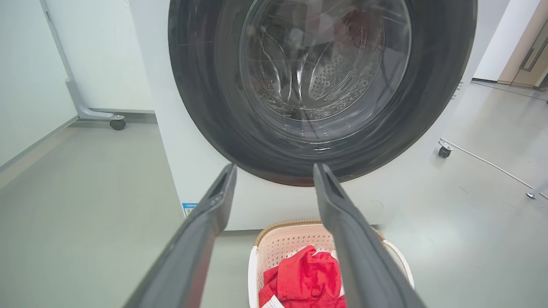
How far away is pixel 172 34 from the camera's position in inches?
11.89

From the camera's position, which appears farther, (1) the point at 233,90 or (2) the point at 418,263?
(2) the point at 418,263

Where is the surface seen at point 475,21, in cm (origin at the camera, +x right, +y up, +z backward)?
(31.9, 22.8, -31.1)

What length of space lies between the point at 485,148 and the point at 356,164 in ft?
4.53

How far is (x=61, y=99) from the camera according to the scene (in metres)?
0.96

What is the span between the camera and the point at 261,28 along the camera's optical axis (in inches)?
13.40

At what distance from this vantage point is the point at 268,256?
48.7cm

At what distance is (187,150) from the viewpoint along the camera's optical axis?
438 mm

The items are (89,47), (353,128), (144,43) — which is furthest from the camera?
(89,47)

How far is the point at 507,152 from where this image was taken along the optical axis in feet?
4.05

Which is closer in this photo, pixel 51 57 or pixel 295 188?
pixel 295 188

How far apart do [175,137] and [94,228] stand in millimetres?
465

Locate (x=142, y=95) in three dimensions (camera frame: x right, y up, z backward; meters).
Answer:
(-0.708, 0.365, -1.086)

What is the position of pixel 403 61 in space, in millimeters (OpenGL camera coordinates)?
(239, 192, -382)

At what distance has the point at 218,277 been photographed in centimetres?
52.6

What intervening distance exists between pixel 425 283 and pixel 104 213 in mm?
998

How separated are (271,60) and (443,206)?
2.964 feet

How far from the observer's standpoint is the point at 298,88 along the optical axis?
43.0cm

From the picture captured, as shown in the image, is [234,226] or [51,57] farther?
[51,57]

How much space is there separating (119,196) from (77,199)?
0.14 meters

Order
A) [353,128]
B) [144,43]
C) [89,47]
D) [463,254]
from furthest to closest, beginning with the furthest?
[89,47]
[463,254]
[353,128]
[144,43]

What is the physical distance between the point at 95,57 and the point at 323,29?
1142 mm

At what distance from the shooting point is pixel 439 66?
364 mm
